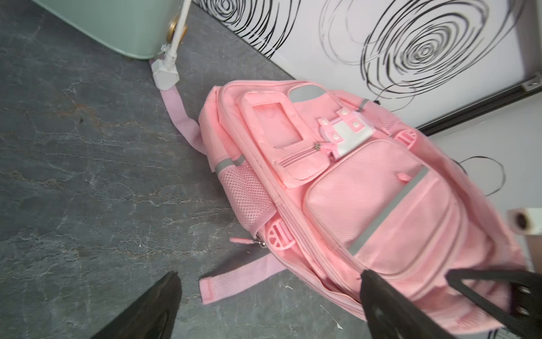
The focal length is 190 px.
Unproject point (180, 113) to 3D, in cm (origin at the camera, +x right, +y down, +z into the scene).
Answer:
(-13.2, -8.1, 28.1)

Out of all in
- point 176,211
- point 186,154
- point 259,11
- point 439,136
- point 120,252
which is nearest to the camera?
point 120,252

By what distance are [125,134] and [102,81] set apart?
0.226 ft

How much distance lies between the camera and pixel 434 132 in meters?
0.674

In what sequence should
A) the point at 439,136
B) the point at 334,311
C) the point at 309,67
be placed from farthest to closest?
the point at 439,136
the point at 309,67
the point at 334,311

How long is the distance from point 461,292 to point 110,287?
1.162 feet

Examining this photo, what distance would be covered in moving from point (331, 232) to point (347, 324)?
0.846 feet

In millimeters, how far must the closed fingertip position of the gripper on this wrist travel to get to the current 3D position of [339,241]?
138

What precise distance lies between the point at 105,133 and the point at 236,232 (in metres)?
0.197

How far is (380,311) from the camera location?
78 mm

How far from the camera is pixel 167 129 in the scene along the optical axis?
263mm

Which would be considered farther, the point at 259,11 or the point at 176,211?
the point at 259,11

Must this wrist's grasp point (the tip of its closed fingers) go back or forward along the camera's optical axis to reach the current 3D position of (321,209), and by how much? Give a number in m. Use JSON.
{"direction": "forward", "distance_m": 0.127}

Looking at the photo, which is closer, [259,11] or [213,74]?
[213,74]

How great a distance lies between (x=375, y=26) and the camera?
0.437 metres

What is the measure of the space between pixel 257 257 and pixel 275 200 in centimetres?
12.2

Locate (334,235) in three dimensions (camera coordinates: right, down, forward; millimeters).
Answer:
(72, 66, 210)

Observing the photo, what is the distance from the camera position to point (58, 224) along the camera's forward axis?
0.575ft

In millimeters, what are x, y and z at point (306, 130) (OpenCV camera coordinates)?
(55, -56, 280)

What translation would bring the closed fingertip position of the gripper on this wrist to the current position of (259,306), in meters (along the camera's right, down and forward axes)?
(-0.015, 0.126, 0.168)

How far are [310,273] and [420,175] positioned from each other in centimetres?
20.5

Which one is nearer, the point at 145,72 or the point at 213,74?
the point at 145,72

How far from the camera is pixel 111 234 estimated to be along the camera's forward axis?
0.195 metres

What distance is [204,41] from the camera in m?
0.357

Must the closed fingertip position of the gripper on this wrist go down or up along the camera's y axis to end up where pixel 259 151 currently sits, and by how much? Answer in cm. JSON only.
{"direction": "up", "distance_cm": 7.3}

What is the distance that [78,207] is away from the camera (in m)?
0.187

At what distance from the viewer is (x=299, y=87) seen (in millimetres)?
319
